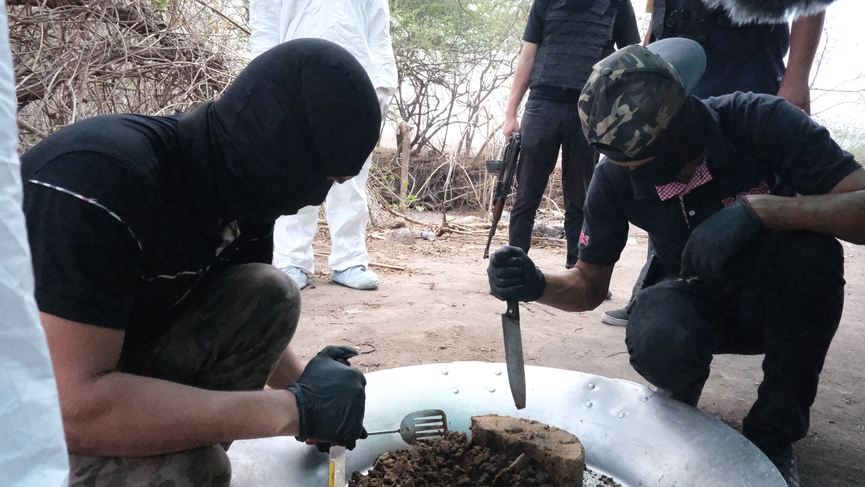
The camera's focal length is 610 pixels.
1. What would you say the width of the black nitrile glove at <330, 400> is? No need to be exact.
4 inches.
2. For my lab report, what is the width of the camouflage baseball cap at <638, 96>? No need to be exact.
7 inches.
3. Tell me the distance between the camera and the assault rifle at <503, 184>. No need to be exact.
102 inches.
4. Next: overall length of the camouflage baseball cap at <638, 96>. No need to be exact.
11 inches.
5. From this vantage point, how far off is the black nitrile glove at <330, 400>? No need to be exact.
36 inches.
